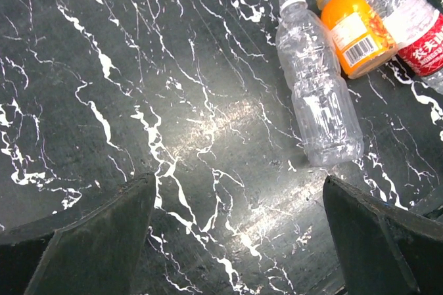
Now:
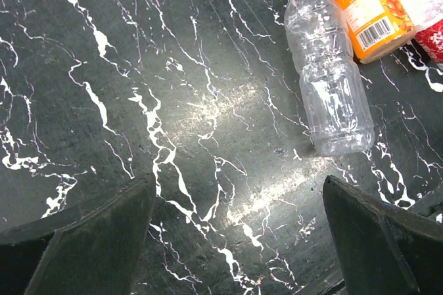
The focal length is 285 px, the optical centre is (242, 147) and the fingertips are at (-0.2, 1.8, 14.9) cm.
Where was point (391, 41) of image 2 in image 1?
[375, 58]
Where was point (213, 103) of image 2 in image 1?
[210, 119]
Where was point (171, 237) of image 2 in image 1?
[171, 248]
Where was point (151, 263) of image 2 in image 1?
[152, 273]
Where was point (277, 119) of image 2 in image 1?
[272, 132]
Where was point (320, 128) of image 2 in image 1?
[312, 140]
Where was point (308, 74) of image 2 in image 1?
[299, 90]
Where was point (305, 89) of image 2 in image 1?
[297, 103]
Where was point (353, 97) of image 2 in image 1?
[341, 110]
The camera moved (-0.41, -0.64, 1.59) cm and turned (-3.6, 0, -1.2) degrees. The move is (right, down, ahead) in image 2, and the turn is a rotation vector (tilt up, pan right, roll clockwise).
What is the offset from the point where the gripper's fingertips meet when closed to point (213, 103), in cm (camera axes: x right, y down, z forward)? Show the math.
In image 1: (210, 119)
Lens distortion: small
With the camera's turn undone = (210, 119) rotated by (3.6, 0, 1.2) degrees = (211, 100)
Shift in y = 100 - 103 = -3 px, too small to triangulate
Estimated depth ≈ 31.5 cm
Right of the camera = (x - centre x) * depth / focal length = (213 - 242) * 31.5 / 285 = -3.2 cm
Down from the camera = (y - centre y) * depth / focal length = (103 - 147) * 31.5 / 285 = -4.9 cm
Offset = (right, down, depth) - fingertips = (-3.2, -4.9, 31.5) - (-0.2, 1.8, 14.9) = (-3.0, -6.7, 16.6) cm
If I closed now, would that point be between the fingertips? no
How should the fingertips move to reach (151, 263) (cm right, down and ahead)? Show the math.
In image 1: (152, 273)
Lens distortion: small, but the parallax is too slight for a reliable depth
Estimated depth ≈ 29.3 cm
Right of the camera = (x - centre x) * depth / focal length = (151 - 242) * 29.3 / 285 = -9.4 cm
Down from the camera = (y - centre y) * depth / focal length = (263 - 147) * 29.3 / 285 = 11.9 cm
Offset = (right, down, depth) - fingertips = (-9.4, 11.9, 29.3) - (-0.2, 1.8, 14.9) = (-9.2, 10.1, 14.4) cm
If I closed now, would that point be between the fingertips? no
